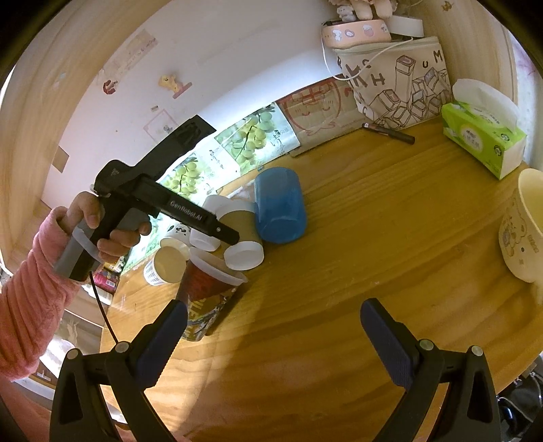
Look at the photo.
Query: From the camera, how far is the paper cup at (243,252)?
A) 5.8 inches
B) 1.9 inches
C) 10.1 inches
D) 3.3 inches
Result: C
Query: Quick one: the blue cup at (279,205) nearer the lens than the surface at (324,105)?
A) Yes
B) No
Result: A
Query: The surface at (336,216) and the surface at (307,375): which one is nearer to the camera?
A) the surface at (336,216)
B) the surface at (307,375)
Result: B
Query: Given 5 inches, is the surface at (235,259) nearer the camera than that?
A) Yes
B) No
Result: B
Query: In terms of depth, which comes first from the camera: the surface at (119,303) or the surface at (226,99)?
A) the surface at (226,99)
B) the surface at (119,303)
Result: A
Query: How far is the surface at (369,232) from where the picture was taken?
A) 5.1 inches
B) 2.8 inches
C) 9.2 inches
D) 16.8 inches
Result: C
